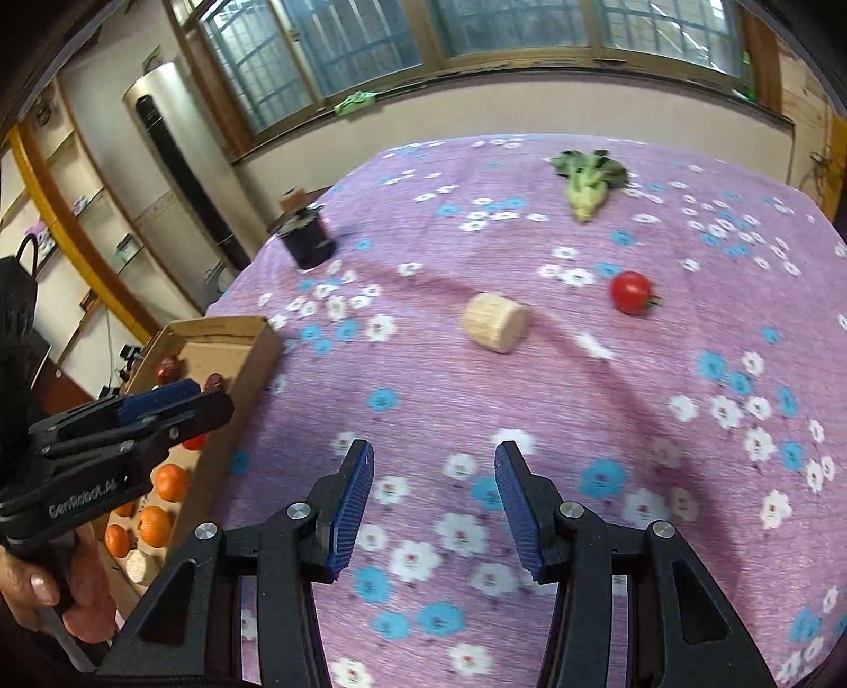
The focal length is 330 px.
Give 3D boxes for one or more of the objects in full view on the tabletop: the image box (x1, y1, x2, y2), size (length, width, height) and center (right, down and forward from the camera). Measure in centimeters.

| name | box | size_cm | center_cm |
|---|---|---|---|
| red tomato | [610, 271, 659, 316] | [2.9, 2.4, 2.6] | [13.9, -3.3, 18.5] |
| beige cylindrical block | [463, 293, 529, 354] | [3.3, 3.1, 3.0] | [4.4, -1.1, 20.1] |

